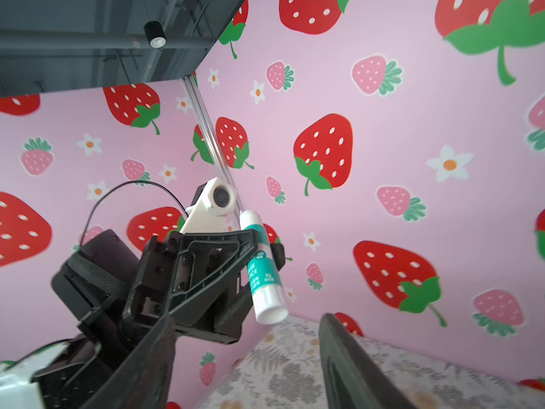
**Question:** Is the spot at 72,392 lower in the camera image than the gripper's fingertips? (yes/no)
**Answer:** yes

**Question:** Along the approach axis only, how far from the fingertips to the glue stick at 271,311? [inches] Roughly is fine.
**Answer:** 1 inch

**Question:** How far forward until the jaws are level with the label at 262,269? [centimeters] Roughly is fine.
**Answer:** 5 centimeters

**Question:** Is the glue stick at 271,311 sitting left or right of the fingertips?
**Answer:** right

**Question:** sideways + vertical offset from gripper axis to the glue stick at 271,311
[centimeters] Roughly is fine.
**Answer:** right by 1 centimeter, then down by 2 centimeters

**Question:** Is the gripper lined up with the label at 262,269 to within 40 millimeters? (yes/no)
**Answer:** yes

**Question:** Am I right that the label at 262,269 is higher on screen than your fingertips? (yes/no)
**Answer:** yes

